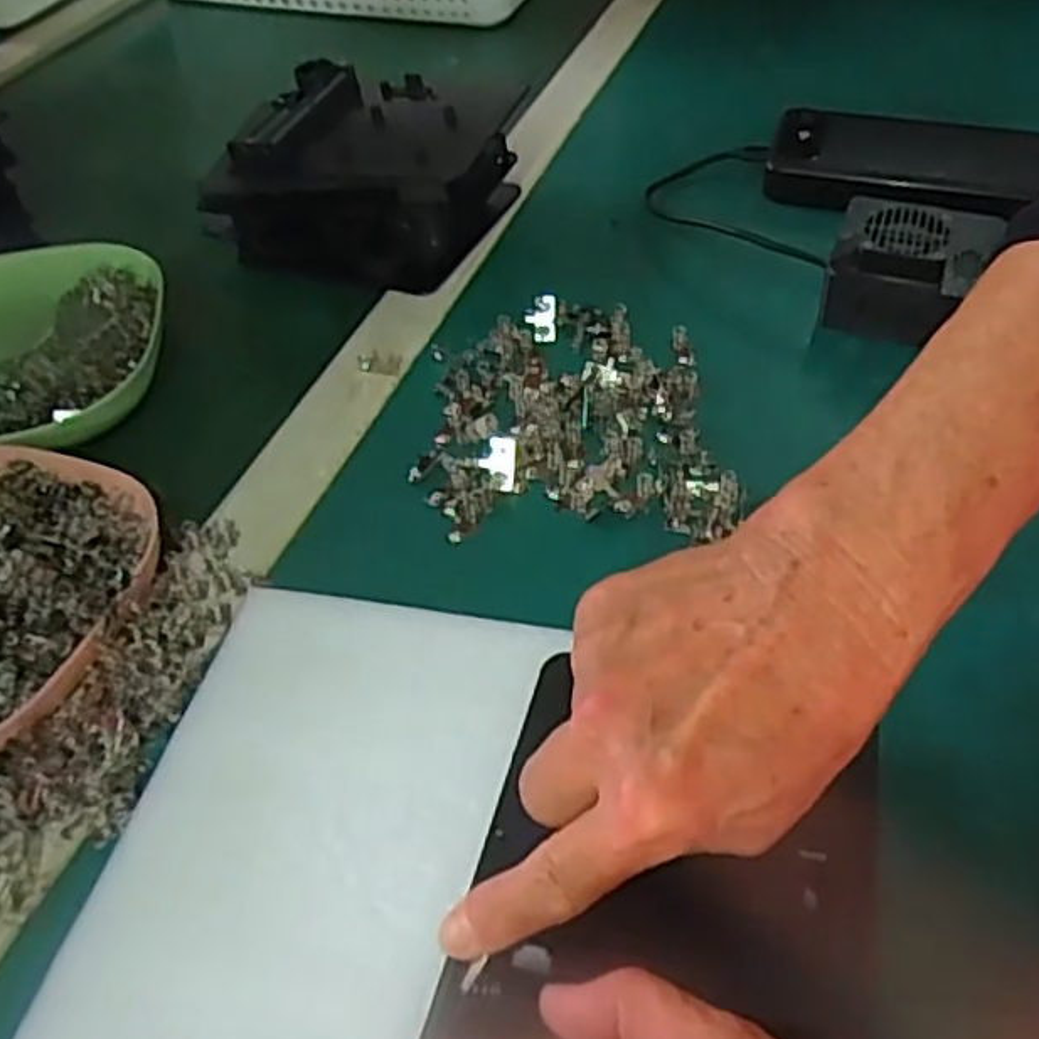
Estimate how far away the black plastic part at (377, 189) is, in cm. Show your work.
Opposite edges: (199, 187), (519, 187)
True size ≈ 17.8 cm
Apparent size = 519 − 199 = 320 px
Focal length ≈ 1000 px
Distance from the camera = focal length × true size ÷ apparent size = 1000 × 17.8 ÷ 320 = 55.6 cm
